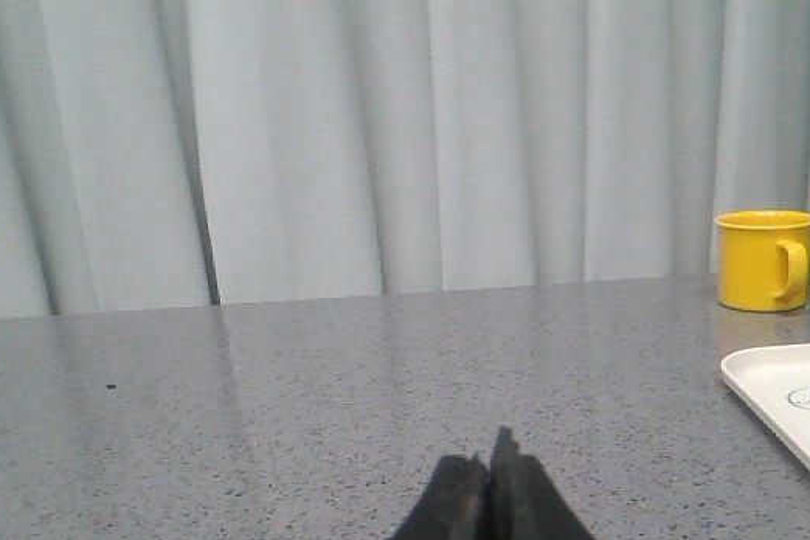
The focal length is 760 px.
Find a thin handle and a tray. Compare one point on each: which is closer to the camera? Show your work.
Thin handle: at (795, 249), depth ≈ 55.4 cm
Tray: at (809, 391), depth ≈ 42.6 cm
Compare the depths: 42.6 < 55.4
Closer: tray
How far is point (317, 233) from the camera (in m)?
0.70
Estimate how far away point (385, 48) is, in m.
0.66
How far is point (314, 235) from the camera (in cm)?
69.7
